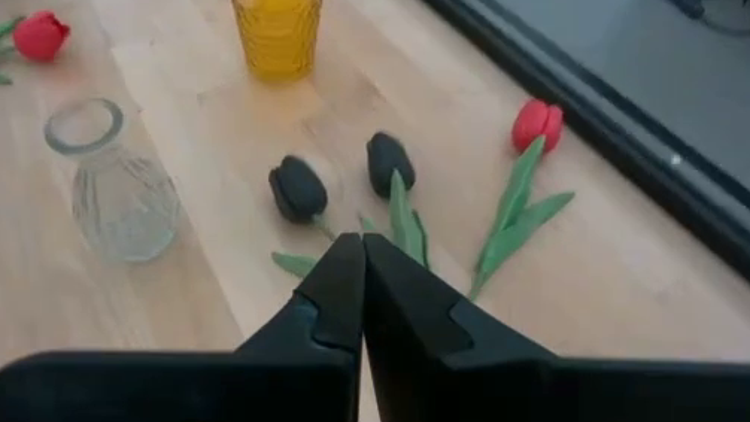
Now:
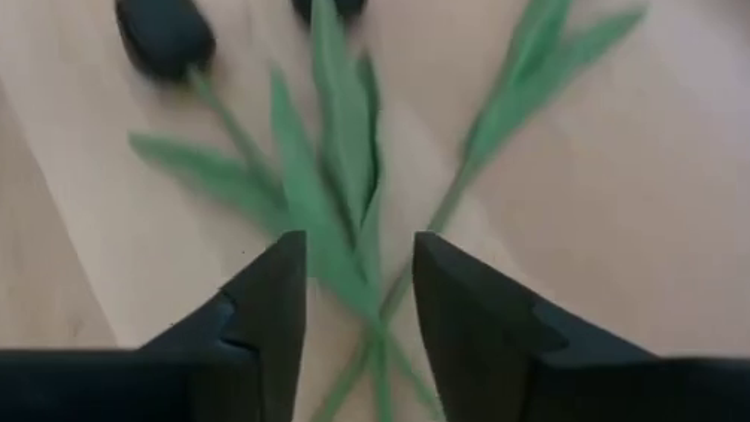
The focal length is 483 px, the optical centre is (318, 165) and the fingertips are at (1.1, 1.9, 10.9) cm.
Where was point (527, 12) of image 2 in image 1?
[506, 192]
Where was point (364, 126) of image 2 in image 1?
[420, 252]
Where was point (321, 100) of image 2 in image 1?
[394, 236]
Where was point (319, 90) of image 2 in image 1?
[395, 229]
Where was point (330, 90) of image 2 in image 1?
[401, 230]
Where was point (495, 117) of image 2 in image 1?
[493, 251]
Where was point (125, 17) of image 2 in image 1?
[281, 181]
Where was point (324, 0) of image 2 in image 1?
[396, 179]
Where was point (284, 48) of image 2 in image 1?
[365, 206]
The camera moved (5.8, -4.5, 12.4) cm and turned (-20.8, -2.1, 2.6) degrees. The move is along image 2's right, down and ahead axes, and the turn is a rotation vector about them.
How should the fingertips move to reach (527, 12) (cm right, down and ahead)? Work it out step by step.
Match in image 1: (506, 192)
Lens distortion: small, but the parallax is too slight for a reliable depth
Depth by eye ≈ 19.6 cm
Right of the camera = (x - centre x) · depth / focal length = (527 - 318) · 19.6 / 483 = 8.5 cm
Down from the camera = (y - centre y) · depth / focal length = (12 - 165) · 19.6 / 483 = -6.2 cm
From the fingertips = (right, down, depth) - fingertips = (8.5, -6.2, 19.6) - (1.1, 1.9, 10.9) = (7.4, -8.1, 8.7) cm
Between the fingers? no
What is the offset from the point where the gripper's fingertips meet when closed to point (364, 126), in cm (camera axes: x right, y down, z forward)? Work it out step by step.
Match in image 1: (420, 252)
Lens distortion: small
Corrected for the turn = (420, 252) rotated by (20.8, 2.1, -2.6) degrees = (439, 69)
Shift in x = 439 - 364 = 75 px
Pixels from centre = 439 - 318 = 121 px
Depth = (focal length · move right - pixels from centre · move ahead) / shift = (483 · 5.8 - 121 · 12.4) / 75 = (2801.4 - 1500.4) / 75 = 1301 / 75 = 17.3 cm
Right of the camera = (x - centre x) · depth / focal length = (364 - 318) · 17.3 / 483 = 1.6 cm
Down from the camera = (y - centre y) · depth / focal length = (126 - 165) · 17.3 / 483 = -1.4 cm
From the fingertips = (right, down, depth) - fingertips = (1.6, -1.4, 17.3) - (1.1, 1.9, 10.9) = (0.5, -3.3, 6.4) cm
Between the fingers? no
